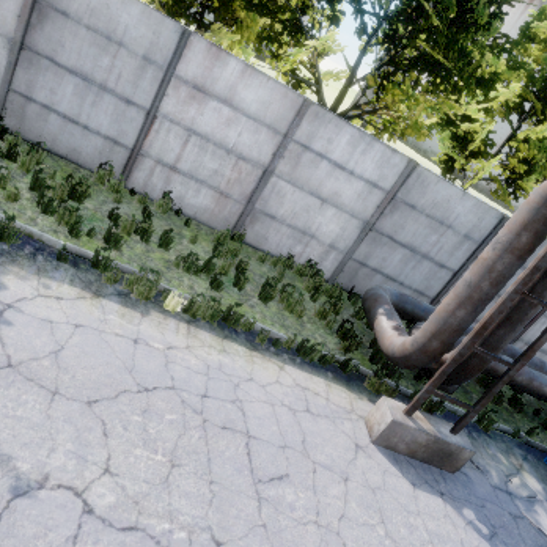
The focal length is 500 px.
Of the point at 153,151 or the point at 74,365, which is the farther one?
the point at 153,151

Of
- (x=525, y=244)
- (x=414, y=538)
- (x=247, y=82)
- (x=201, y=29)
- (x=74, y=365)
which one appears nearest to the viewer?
(x=74, y=365)

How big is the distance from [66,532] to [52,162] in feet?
27.5

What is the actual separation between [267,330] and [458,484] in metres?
4.15

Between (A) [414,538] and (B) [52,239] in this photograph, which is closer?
(A) [414,538]

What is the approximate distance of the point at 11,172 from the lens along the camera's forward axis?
9.55 m

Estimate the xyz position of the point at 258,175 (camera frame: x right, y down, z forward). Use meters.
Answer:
(-0.37, -2.30, 11.83)

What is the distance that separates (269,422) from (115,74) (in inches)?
308

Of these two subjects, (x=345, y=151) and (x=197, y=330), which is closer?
(x=197, y=330)

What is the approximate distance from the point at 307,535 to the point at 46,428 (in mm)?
3283

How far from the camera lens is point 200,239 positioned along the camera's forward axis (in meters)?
11.5

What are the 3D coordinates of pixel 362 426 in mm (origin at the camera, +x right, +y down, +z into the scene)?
(1492, 2611, 8583)

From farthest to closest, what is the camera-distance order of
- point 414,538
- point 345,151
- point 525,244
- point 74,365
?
point 345,151 → point 525,244 → point 414,538 → point 74,365

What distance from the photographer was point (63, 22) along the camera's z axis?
9.98 metres

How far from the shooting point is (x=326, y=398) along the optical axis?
872 cm

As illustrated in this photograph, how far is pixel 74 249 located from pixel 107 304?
1.29m

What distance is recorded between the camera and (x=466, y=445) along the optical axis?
8623 millimetres

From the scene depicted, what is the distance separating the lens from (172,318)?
8295 mm

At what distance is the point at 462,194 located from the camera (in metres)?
12.4

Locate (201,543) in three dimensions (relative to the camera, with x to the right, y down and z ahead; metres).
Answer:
(-0.76, 2.82, 5.20)

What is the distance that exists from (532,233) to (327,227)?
18.6 feet

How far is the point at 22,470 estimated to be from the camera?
4.82 meters

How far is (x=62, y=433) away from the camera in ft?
17.7
